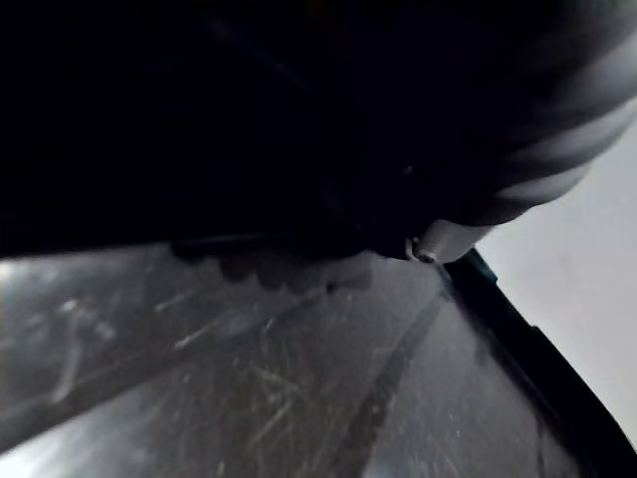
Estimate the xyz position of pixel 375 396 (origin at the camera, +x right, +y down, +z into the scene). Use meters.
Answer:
(0.015, 0.045, 0.091)

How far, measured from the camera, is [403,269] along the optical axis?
0.458 feet

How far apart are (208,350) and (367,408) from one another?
0.166ft

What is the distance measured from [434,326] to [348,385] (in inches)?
2.75

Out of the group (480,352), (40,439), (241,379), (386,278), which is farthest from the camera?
(480,352)

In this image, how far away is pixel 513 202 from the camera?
0.255ft

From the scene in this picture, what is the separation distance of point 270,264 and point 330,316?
0.99 inches

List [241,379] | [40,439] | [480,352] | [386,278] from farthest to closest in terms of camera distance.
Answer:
[480,352] → [386,278] → [241,379] → [40,439]

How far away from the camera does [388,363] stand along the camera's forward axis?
0.338 ft

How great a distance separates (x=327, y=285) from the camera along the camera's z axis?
97 millimetres

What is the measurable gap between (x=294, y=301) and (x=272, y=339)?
14mm

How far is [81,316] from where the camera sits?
1.99 inches

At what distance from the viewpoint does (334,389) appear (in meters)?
0.080

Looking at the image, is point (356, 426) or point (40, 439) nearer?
point (40, 439)

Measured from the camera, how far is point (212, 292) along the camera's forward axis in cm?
6.8

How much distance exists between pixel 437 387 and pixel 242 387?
9.2cm

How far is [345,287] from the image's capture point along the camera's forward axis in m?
0.103

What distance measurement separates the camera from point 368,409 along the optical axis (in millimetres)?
87

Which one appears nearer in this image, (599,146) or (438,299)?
(599,146)

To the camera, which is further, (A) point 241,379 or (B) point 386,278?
(B) point 386,278

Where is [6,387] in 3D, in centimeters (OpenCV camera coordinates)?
(-4.4, 1.9, 4.0)

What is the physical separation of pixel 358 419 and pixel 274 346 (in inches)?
1.28

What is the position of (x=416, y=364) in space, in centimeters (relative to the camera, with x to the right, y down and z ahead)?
(3.5, 4.5, 11.6)
